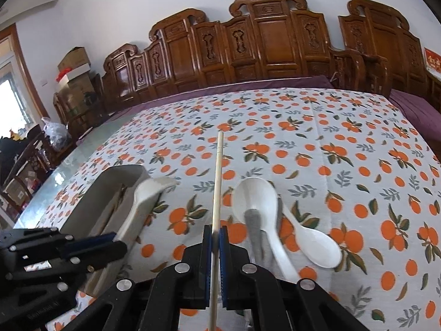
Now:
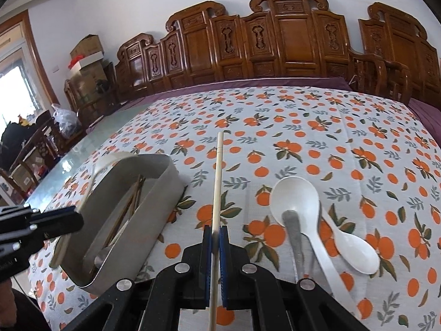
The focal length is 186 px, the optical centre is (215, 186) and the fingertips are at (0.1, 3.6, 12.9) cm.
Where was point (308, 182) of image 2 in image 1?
[266, 182]
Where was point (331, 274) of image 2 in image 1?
[287, 269]
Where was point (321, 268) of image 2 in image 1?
[277, 263]
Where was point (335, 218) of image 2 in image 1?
[297, 214]
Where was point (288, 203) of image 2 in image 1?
[249, 202]
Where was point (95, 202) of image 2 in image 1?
[82, 211]
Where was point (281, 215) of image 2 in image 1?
[242, 214]
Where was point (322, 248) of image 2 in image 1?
[278, 244]
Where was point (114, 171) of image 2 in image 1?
[99, 182]
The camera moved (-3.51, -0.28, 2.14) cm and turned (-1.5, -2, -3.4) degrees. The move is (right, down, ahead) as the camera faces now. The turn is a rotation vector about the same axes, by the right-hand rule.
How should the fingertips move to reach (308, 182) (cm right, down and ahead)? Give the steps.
In image 1: (266, 182)
Lens distortion: too large to triangulate
Depth by eye ≈ 18.3 cm
Right of the camera ≈ 10.0 cm
Down from the camera ≈ -0.4 cm
Offset = (right, down, depth) - fingertips = (10.0, -0.4, 18.3) - (0.1, 3.6, 12.9) = (9.9, -4.0, 5.4) cm
Between the fingers? no
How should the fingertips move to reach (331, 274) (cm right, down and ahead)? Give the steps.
In image 1: (287, 269)
Lens distortion: too large to triangulate
Depth by eye ≈ 13.3 cm
Right of the camera ≈ 10.7 cm
Down from the camera ≈ 8.2 cm
Offset = (right, down, depth) - fingertips = (10.7, 8.2, 13.3) - (0.1, 3.6, 12.9) = (10.6, 4.6, 0.4) cm
Between the fingers? no
